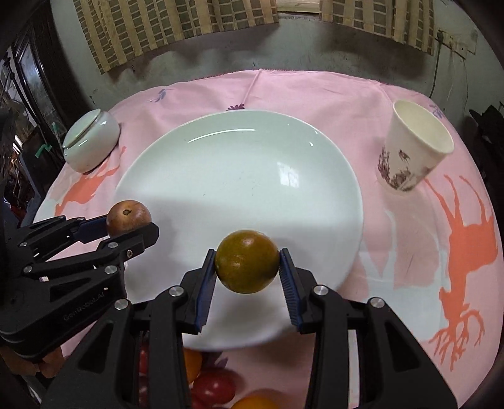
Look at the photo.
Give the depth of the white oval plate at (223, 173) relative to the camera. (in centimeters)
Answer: approx. 21 cm
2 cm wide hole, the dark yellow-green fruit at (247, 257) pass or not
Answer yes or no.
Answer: no
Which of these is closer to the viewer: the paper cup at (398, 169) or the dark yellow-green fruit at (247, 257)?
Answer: the dark yellow-green fruit
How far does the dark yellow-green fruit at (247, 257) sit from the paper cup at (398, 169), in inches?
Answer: approx. 6 in
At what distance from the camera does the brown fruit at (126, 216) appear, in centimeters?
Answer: approx. 13 cm
